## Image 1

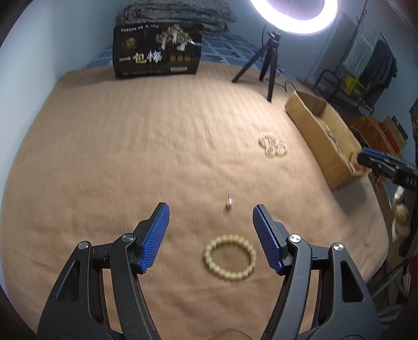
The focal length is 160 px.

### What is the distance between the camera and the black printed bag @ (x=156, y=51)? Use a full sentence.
The distance from the camera to the black printed bag @ (x=156, y=51) is 32 centimeters.

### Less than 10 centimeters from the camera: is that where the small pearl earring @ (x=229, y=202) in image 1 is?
no

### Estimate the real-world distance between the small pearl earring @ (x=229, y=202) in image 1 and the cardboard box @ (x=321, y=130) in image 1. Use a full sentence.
Taking depth into account, the small pearl earring @ (x=229, y=202) in image 1 and the cardboard box @ (x=321, y=130) in image 1 are 24 centimeters apart.

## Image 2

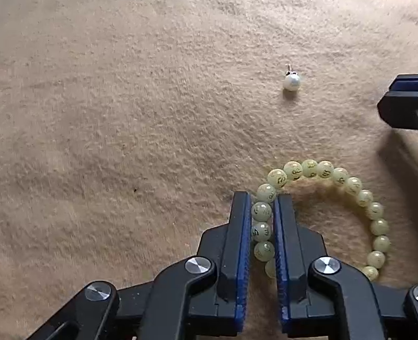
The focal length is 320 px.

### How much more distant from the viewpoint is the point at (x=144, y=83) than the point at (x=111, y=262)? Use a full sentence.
The depth of the point at (x=144, y=83) exceeds that of the point at (x=111, y=262) by 3 centimeters.

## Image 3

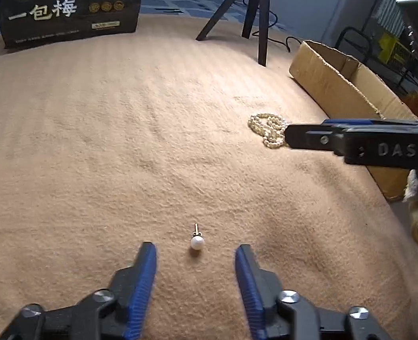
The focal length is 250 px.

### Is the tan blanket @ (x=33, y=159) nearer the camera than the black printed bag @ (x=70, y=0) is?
yes

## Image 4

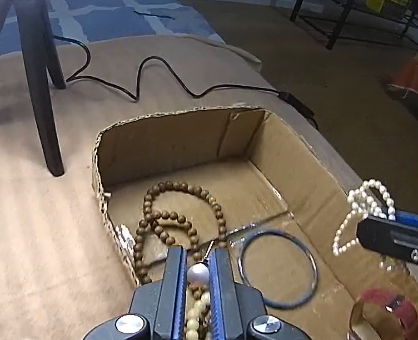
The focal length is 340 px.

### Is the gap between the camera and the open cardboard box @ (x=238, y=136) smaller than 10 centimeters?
no

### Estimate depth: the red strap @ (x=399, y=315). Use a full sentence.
The depth of the red strap @ (x=399, y=315) is 19 centimeters.

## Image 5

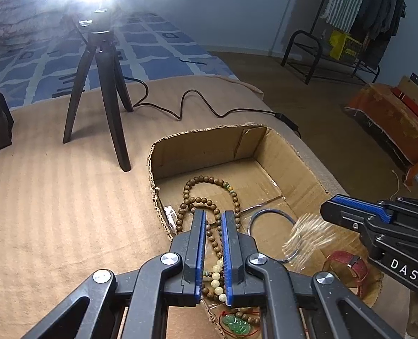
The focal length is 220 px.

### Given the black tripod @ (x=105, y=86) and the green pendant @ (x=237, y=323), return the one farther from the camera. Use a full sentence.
Between the green pendant @ (x=237, y=323) and the black tripod @ (x=105, y=86), the one that lies farther from the camera is the black tripod.

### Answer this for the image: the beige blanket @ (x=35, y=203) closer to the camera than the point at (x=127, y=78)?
yes

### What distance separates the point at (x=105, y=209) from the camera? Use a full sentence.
The point at (x=105, y=209) sits 23 centimeters from the camera.

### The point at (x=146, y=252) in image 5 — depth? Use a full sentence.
From the look of it, the point at (x=146, y=252) in image 5 is 21 centimeters from the camera.

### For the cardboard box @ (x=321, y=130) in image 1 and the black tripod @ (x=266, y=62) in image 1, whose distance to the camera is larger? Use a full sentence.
Between the cardboard box @ (x=321, y=130) in image 1 and the black tripod @ (x=266, y=62) in image 1, the one lying at greater depth is the black tripod.

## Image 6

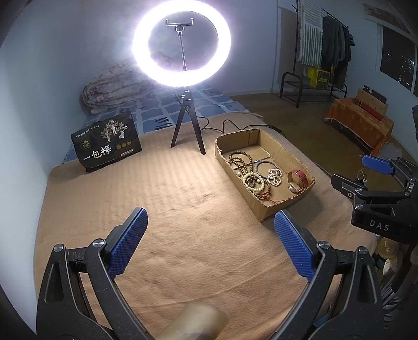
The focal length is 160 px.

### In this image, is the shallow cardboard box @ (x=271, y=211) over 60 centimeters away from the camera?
no

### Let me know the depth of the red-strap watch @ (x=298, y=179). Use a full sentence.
The depth of the red-strap watch @ (x=298, y=179) is 36 centimeters.

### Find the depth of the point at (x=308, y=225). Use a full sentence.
The camera's distance to the point at (x=308, y=225) comes out to 31 centimeters.

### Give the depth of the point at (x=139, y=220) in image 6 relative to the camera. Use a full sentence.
The point at (x=139, y=220) in image 6 is at a depth of 9 centimeters.

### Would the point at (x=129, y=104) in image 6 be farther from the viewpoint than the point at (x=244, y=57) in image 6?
no

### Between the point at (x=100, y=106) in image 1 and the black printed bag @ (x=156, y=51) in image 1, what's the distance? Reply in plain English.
Straight-line distance, the point at (x=100, y=106) in image 1 to the black printed bag @ (x=156, y=51) in image 1: 20 centimeters.

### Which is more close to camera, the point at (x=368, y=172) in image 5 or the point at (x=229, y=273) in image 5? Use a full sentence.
Looking at the point at (x=368, y=172) in image 5 and the point at (x=229, y=273) in image 5, the camera sits closer to the point at (x=229, y=273) in image 5.

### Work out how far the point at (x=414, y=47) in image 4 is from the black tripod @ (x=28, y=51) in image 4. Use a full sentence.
Going straight from the point at (x=414, y=47) in image 4 to the black tripod @ (x=28, y=51) in image 4 covers 303 centimeters.

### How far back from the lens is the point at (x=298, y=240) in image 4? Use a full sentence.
The camera's distance to the point at (x=298, y=240) in image 4 comes out to 28 centimeters.

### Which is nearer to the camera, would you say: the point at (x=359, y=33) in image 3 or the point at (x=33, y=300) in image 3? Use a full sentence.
The nearer to the camera, of the point at (x=359, y=33) in image 3 and the point at (x=33, y=300) in image 3, is the point at (x=33, y=300) in image 3.

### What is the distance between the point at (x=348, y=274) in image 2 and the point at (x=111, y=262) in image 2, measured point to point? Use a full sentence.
The distance from the point at (x=348, y=274) in image 2 to the point at (x=111, y=262) in image 2 is 9 centimeters.

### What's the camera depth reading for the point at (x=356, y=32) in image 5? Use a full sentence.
The depth of the point at (x=356, y=32) in image 5 is 146 centimeters.

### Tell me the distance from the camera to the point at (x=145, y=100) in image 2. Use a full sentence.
The image puts the point at (x=145, y=100) in image 2 at a depth of 15 centimeters.

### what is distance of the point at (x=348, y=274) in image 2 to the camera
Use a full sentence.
The camera is separated from the point at (x=348, y=274) in image 2 by 7 centimeters.

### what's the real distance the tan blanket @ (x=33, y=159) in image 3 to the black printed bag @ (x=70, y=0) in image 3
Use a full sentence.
A straight line from the tan blanket @ (x=33, y=159) in image 3 to the black printed bag @ (x=70, y=0) in image 3 would be 29 centimeters long.

